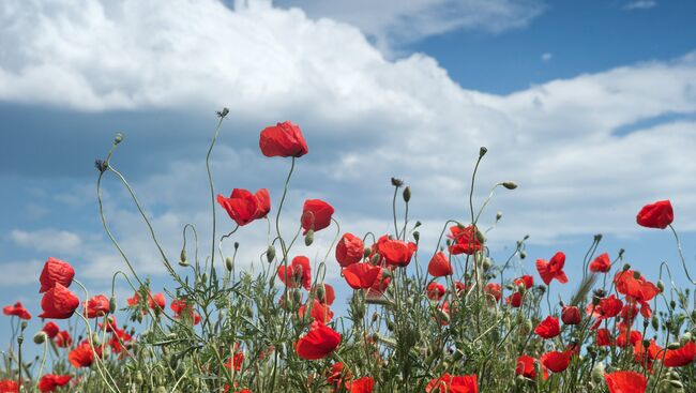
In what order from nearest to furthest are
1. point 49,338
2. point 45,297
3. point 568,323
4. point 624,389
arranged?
point 624,389 < point 45,297 < point 568,323 < point 49,338

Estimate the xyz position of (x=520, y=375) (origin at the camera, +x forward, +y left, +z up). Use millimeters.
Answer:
(3422, -726, -751)

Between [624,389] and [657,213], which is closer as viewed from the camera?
[624,389]

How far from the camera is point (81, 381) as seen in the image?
4.93m

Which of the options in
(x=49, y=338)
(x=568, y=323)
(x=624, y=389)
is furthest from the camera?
(x=49, y=338)

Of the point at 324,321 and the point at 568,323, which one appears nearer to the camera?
the point at 324,321

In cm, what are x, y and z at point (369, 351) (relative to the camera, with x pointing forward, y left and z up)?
(371, -10, -71)

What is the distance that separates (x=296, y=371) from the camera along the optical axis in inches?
124

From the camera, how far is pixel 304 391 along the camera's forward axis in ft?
10.5

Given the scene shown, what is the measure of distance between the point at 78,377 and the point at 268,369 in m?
2.31

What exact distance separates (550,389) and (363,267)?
3.57 feet

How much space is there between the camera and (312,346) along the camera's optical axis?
278 centimetres

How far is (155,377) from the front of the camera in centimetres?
351

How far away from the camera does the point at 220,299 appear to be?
305cm

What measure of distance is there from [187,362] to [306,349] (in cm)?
81

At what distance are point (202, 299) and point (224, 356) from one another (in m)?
0.63

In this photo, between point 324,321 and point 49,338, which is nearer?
point 324,321

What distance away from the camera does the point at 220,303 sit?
10.1 feet

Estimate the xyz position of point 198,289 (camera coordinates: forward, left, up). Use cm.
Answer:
(295, 54, -34)

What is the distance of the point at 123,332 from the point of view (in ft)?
16.5

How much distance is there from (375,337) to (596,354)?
1.30m

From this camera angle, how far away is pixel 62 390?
521 cm

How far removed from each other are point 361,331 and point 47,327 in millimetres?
2982
